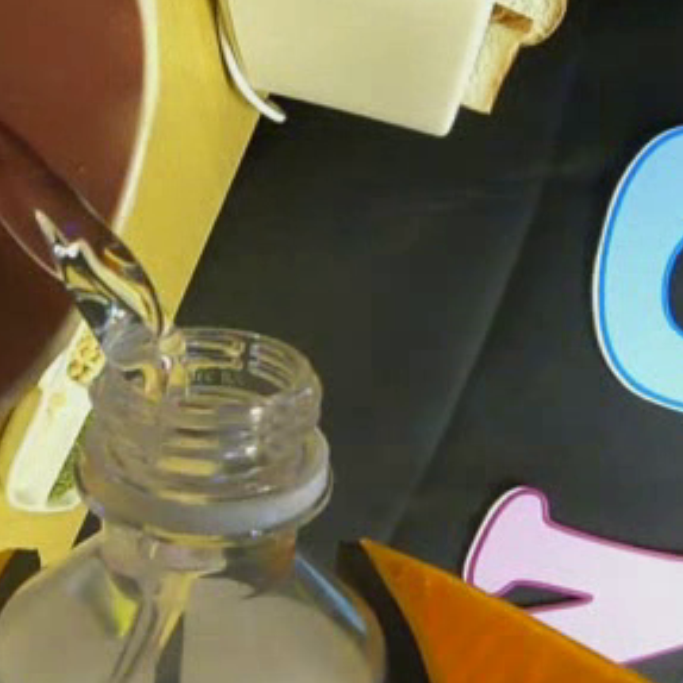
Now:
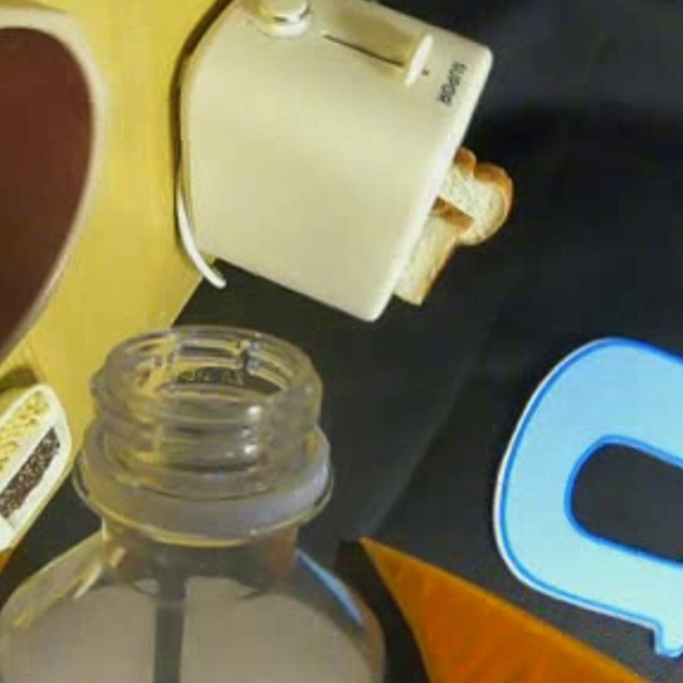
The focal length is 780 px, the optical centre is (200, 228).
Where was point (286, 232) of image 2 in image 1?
[341, 58]
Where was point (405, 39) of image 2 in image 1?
out of view
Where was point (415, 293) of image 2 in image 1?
[483, 102]
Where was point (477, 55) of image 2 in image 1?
out of view
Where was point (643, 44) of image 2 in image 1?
out of view
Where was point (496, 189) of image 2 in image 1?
out of view
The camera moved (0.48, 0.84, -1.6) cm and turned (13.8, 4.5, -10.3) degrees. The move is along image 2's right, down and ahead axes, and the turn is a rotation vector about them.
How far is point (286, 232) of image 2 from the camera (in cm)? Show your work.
Match in image 1: (341, 58)
Lens distortion: too large to triangulate
Depth by eye ≈ 48.6 cm
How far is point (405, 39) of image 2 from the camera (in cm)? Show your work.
Match in image 1: out of view, so can't triangulate
Depth by eye ≈ 41.1 cm
